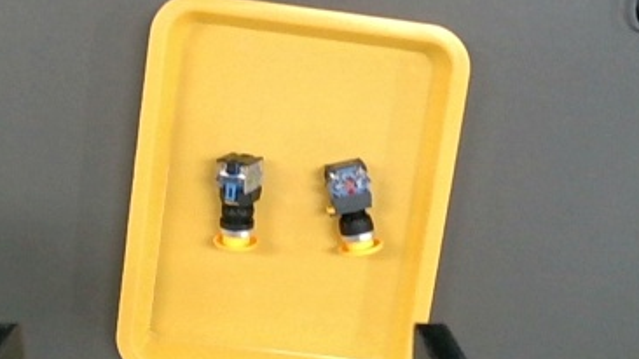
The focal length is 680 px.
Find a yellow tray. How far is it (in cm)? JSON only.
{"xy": [304, 89], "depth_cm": 58.4}
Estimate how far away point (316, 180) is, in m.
0.593
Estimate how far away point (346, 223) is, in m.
0.567
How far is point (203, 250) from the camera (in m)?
0.599
